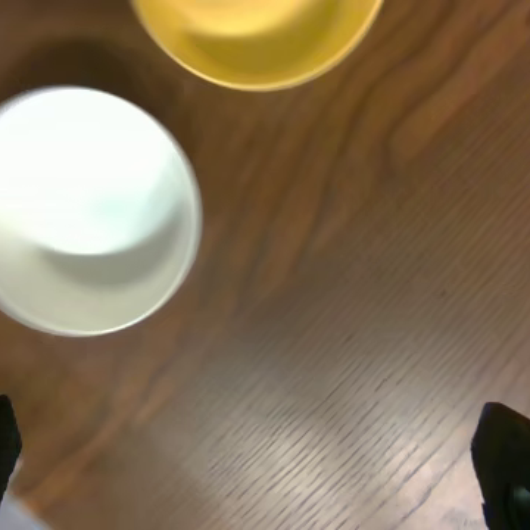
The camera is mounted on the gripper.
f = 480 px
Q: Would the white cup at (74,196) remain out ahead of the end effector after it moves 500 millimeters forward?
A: no
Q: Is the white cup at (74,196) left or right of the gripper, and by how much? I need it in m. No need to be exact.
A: Should be 0.09 meters left.
